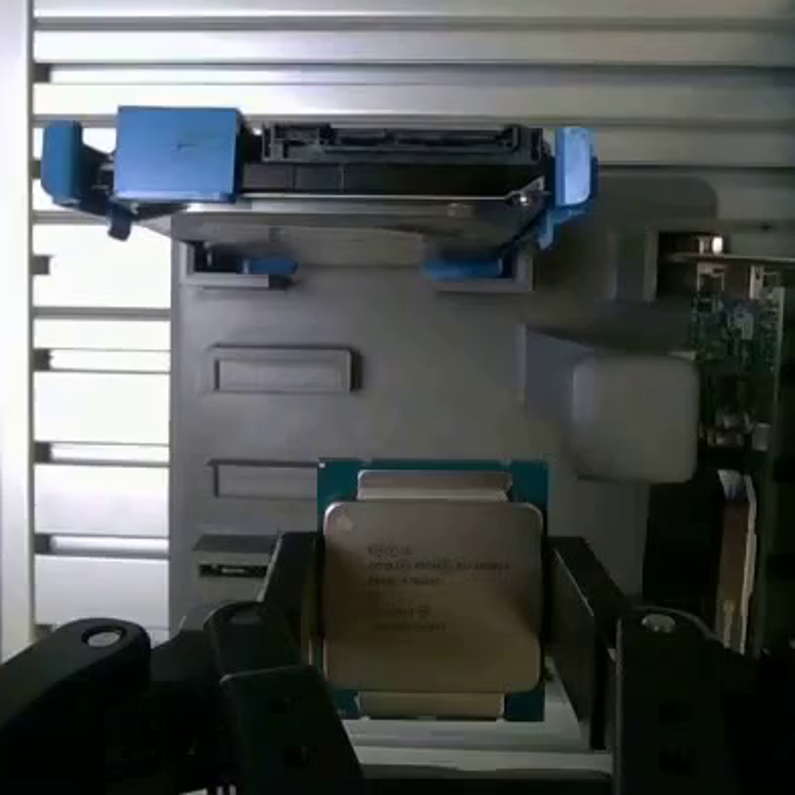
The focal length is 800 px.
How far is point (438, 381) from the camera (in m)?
0.321
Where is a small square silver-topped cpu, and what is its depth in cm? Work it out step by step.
Position in the image: (432, 582)
Opposite edges: (432, 501), (432, 692)
Size in pixels = 692 - 501 = 191 px
Real size ≈ 3.2 cm
Distance from the camera = focal length * real size / size in pixels = 800 * 3.2 / 191 = 13.4 cm
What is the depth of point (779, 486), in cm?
31.7
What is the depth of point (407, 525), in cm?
13.7
